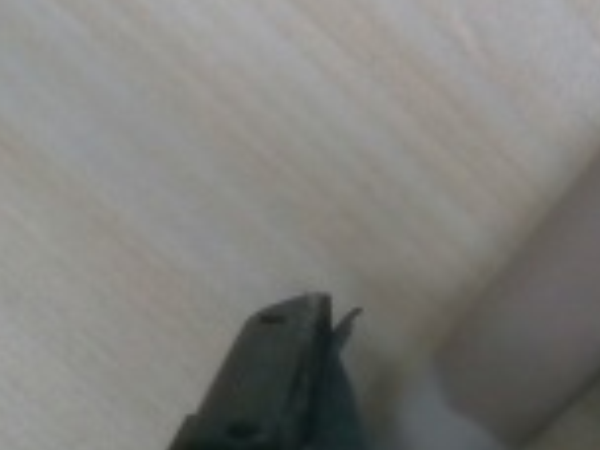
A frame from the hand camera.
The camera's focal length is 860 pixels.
<question>What depth would a depth sensor at the camera report for pixel column 246, row 361?
A: 0.176 meters
B: 0.084 meters
C: 0.058 meters
D: 0.122 meters</question>
<answer>B</answer>
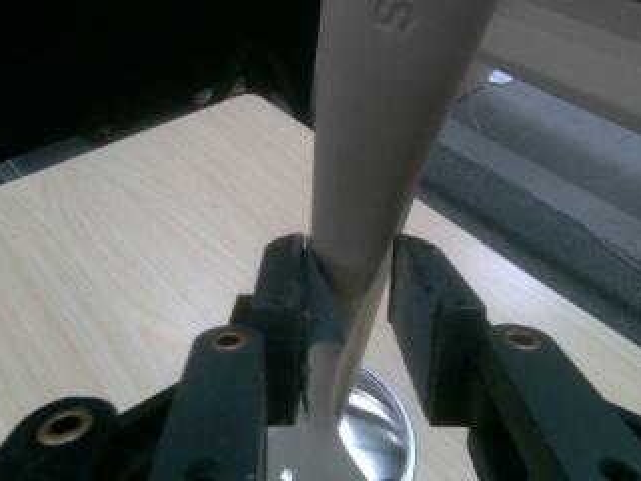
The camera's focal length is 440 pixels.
<question>What depth would a depth sensor at the camera report for pixel column 215, row 259?
A: 0.967 meters
B: 0.467 meters</question>
<answer>B</answer>
